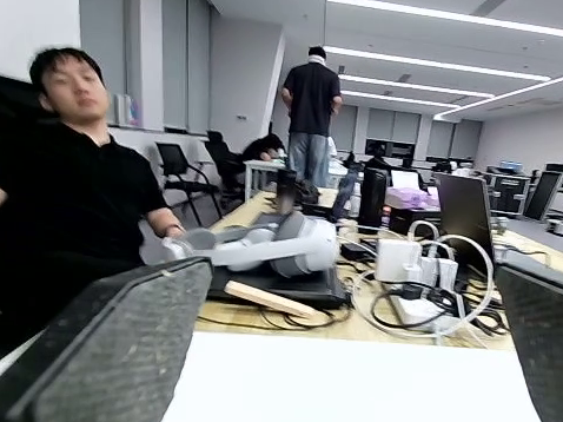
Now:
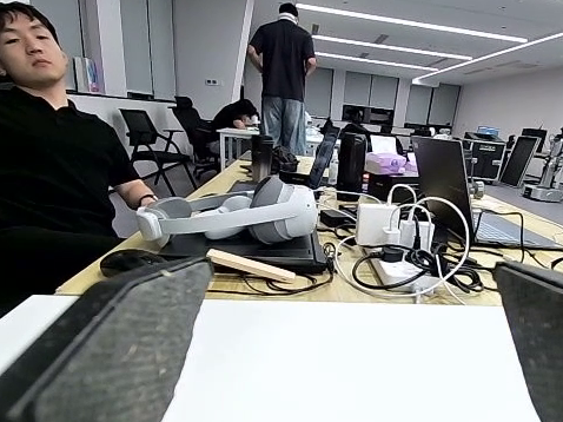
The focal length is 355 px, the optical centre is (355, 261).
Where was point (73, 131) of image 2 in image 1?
[112, 165]
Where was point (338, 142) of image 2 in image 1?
[361, 175]
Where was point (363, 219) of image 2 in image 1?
[383, 255]
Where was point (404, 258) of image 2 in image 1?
[424, 297]
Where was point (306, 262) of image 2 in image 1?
[324, 297]
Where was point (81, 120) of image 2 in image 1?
[120, 155]
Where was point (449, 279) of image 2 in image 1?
[471, 321]
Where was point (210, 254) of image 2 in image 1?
[229, 284]
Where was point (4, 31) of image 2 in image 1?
[55, 72]
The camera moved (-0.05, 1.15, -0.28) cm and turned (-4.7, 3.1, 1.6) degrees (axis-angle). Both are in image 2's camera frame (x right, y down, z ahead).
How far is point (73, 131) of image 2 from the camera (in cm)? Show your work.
Match in image 1: (112, 165)
Lens distortion: small
Without the rotation = (112, 165) rotated by (4.7, -3.1, -1.6) degrees = (73, 136)
Parallax in y = 136 − 131 = 5 px, too small to triangulate
Estimated depth ≈ 101.3 cm
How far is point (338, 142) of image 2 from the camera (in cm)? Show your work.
Match in image 1: (361, 175)
Lens distortion: small
Without the rotation = (361, 175) rotated by (4.7, -3.1, -1.6) degrees = (339, 144)
Parallax in y = 144 − 142 = 2 px, too small to triangulate
Estimated depth ≈ 121.4 cm
